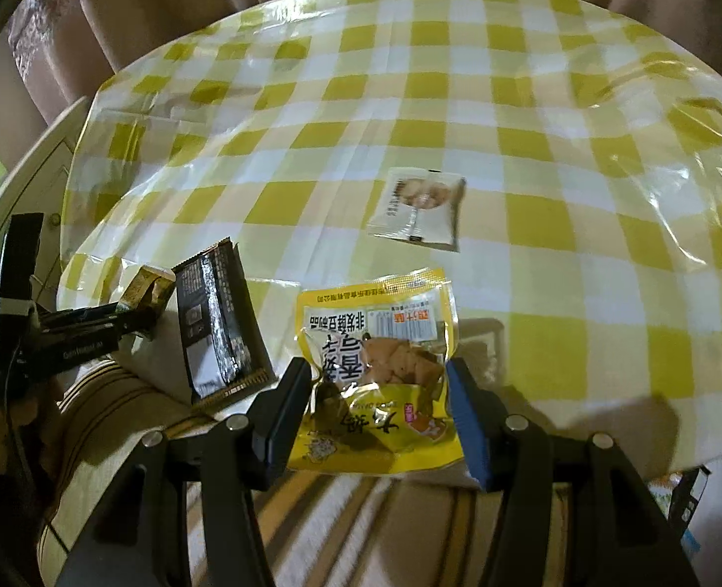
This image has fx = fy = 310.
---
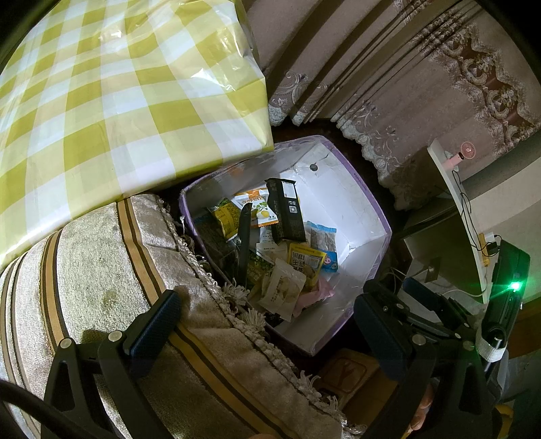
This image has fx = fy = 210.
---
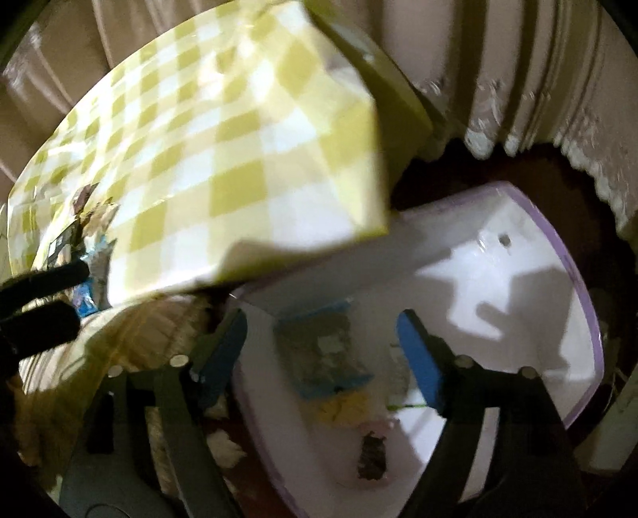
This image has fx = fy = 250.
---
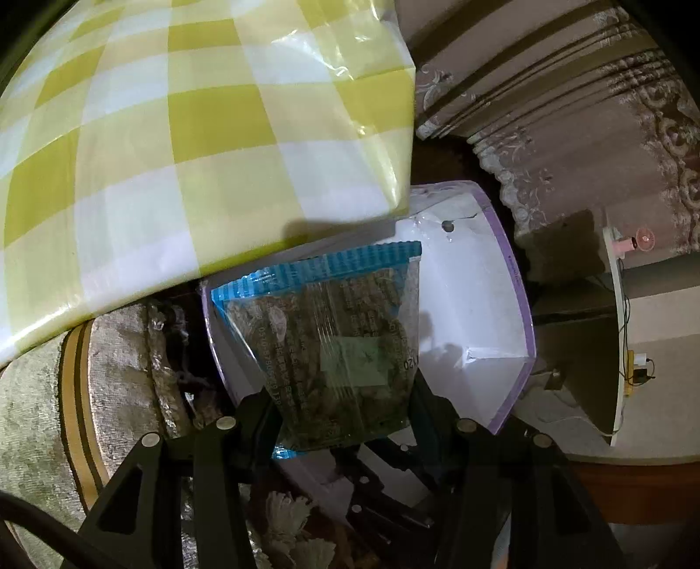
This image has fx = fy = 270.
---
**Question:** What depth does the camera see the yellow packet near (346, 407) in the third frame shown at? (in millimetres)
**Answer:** The yellow packet near (346, 407) in the third frame shown sits about 217 mm away.

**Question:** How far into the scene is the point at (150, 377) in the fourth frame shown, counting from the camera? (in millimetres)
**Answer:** Somewhere near 85 mm.

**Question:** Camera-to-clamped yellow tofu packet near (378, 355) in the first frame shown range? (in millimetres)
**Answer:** 123 mm from the camera.

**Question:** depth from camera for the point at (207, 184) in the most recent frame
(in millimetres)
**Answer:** Its depth is about 110 mm.

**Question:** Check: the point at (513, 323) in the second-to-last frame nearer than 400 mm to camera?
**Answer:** yes

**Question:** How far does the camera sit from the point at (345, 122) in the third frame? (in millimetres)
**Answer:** Roughly 195 mm.

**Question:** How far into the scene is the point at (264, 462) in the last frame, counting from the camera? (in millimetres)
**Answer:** About 73 mm.

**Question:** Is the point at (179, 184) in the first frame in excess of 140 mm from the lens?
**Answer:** yes

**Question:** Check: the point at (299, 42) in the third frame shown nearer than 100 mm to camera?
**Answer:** no

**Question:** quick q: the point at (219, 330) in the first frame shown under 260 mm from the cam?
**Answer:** yes

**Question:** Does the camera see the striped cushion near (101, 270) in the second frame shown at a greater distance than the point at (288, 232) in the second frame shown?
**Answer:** no

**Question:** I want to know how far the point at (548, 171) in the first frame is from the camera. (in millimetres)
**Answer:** Roughly 229 mm from the viewpoint.

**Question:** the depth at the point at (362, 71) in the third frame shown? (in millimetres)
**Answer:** Roughly 248 mm from the viewpoint.

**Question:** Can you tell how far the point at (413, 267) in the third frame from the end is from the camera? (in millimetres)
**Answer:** Around 1177 mm.

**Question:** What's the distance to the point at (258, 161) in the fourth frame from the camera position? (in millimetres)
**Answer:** The depth is 123 mm.

